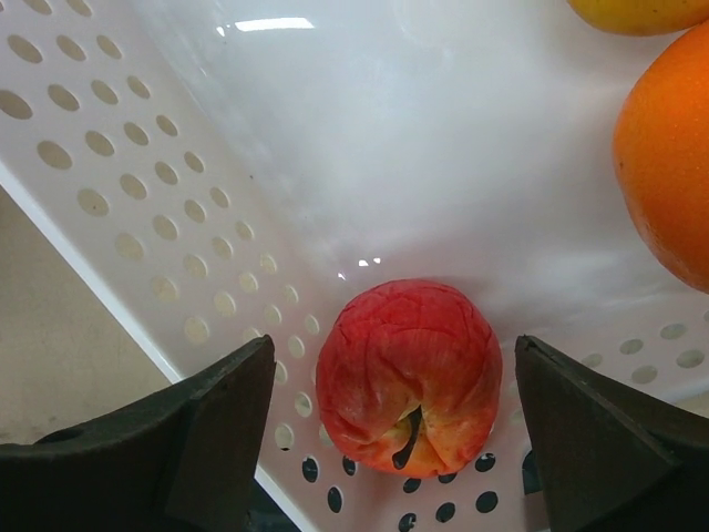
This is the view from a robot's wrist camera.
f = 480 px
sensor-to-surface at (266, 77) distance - 7.0 inches
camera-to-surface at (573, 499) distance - 3.8 inches
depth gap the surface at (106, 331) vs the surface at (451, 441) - 4.3 inches
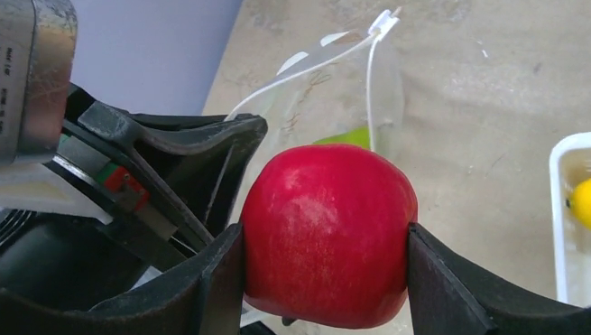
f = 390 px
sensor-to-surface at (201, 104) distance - 27.4 inches
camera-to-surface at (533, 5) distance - 14.0 inches
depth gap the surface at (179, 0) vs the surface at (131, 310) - 21.6 inches
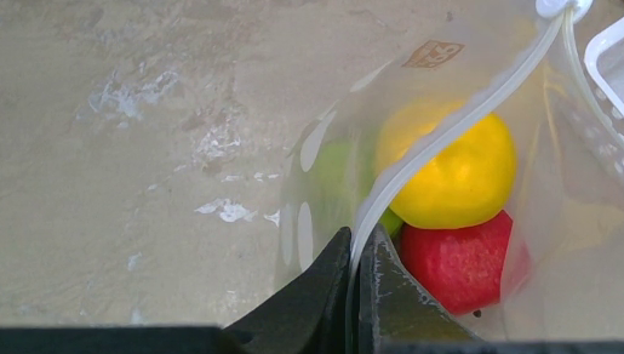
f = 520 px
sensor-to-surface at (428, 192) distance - 9.8 inches
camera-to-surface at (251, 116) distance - 15.4 inches
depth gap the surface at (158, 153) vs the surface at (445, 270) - 4.4 inches
